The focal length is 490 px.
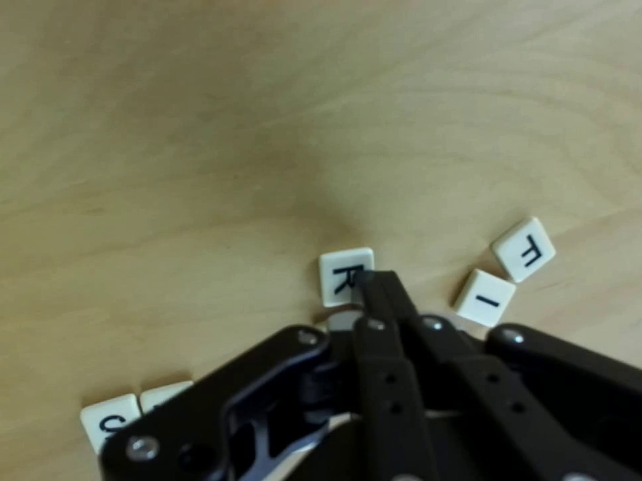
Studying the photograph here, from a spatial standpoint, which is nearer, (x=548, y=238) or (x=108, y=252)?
(x=108, y=252)

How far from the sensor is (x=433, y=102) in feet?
0.533

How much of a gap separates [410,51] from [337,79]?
25 mm

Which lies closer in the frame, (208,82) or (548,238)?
(208,82)

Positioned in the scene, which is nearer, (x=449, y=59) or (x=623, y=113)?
(x=449, y=59)

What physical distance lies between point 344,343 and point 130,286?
0.072m

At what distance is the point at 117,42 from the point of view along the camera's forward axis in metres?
0.132

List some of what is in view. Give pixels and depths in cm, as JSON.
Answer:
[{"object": "tile", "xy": [107, 419], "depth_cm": 16.0}]

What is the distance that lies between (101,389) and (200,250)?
5.9 centimetres

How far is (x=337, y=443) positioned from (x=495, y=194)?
0.393ft

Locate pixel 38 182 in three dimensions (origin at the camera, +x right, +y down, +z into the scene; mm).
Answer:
(-81, -17, 137)

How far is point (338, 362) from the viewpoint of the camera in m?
0.122

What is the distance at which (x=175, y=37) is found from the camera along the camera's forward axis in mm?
135

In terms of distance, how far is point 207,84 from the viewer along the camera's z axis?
141 millimetres

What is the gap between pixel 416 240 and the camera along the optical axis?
176 millimetres

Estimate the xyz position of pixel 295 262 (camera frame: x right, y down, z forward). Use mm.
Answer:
(-9, 8, 166)

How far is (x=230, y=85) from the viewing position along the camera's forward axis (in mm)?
143

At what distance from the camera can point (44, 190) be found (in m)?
0.138
